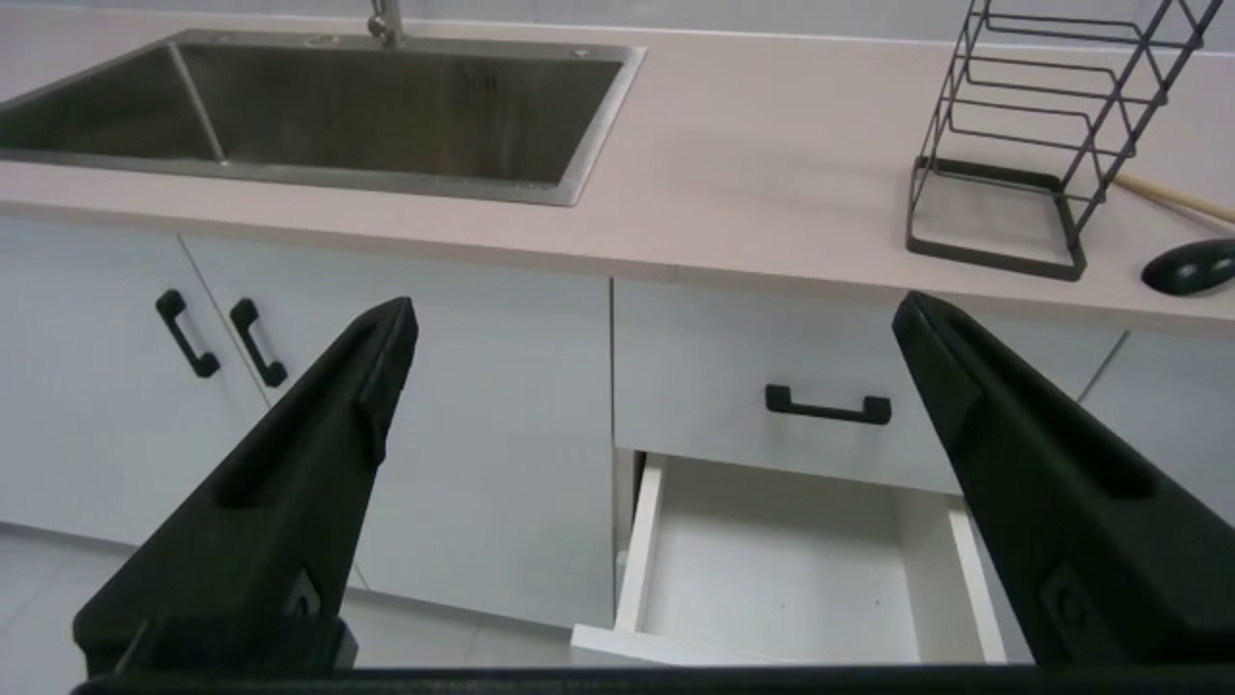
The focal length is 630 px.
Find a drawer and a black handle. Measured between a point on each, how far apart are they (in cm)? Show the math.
Drawer: pixel (795, 568), depth ≈ 72.8 cm
Black handle: pixel (273, 373), depth ≈ 63.6 cm
Gap across the image ≈ 59.8 cm
Depth gap = 72.8 − 63.6 = 9.2 cm
Distance = √(gap across the image² + depth gap²) = √(59.8² + 9.2²) = 60.5 cm
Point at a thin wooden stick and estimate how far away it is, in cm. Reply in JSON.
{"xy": [1147, 190], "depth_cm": 53.7}
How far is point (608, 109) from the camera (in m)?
0.683
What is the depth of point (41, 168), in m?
0.591
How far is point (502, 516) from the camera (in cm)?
75.6
